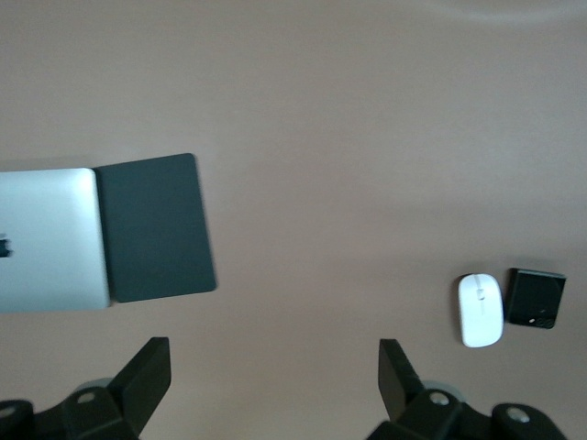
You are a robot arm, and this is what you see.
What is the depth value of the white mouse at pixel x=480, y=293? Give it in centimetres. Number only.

51.1

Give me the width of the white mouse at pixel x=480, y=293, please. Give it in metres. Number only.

0.059

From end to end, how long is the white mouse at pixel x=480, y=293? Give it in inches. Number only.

4.2

